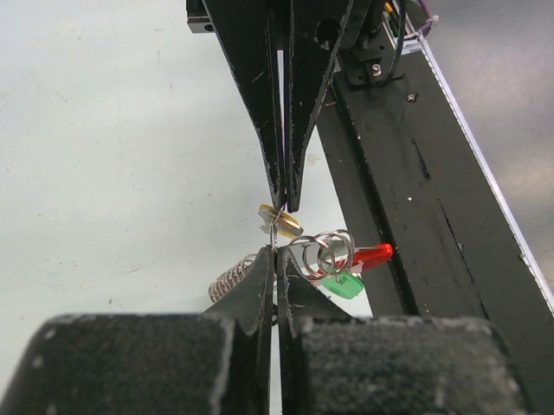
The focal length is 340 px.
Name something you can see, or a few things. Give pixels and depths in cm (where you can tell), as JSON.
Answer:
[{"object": "yellow key", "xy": [282, 221], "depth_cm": 17.3}, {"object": "black rail", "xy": [406, 216], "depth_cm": 34.9}, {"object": "worktop", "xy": [105, 172], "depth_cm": 38.4}, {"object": "red key", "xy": [370, 254], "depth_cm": 24.1}, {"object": "green key", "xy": [346, 285], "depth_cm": 22.4}, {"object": "keyring", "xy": [322, 251]}]

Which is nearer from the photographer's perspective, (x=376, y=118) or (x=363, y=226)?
(x=363, y=226)

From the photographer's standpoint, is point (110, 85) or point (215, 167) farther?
point (110, 85)

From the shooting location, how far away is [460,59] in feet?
1.389

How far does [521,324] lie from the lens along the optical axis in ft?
1.013

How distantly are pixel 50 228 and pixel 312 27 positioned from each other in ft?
1.191

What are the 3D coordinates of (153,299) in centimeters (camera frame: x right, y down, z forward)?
(-12.4, 8.8, 33.0)

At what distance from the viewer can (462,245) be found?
1.106 ft

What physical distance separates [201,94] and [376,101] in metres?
0.214

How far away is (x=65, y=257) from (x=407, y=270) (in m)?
0.348

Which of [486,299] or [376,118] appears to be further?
[376,118]

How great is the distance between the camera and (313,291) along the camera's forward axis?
0.091 m

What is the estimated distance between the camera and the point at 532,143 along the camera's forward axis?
377 millimetres

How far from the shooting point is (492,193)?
0.356 meters

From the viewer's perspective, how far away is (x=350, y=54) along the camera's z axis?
0.425 m

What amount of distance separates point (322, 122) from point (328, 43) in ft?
0.924

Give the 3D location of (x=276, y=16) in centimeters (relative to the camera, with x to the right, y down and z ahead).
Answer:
(-0.1, -7.5, 12.9)

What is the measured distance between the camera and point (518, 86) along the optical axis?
1.327ft
